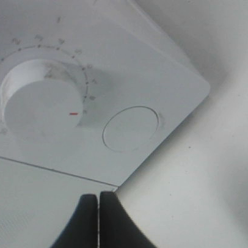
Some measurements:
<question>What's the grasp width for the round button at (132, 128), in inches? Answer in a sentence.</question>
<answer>The width of the round button at (132, 128) is 1.4 inches.</answer>
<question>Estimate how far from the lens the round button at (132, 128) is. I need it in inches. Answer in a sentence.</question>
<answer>The camera sees the round button at (132, 128) at a depth of 7.2 inches.</answer>
